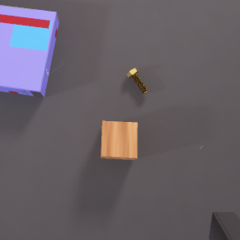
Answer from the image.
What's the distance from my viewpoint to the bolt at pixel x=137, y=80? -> 264 mm.
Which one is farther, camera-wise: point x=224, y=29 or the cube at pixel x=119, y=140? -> Point x=224, y=29.
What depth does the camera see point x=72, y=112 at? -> 263 mm.
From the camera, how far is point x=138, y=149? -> 262 mm.
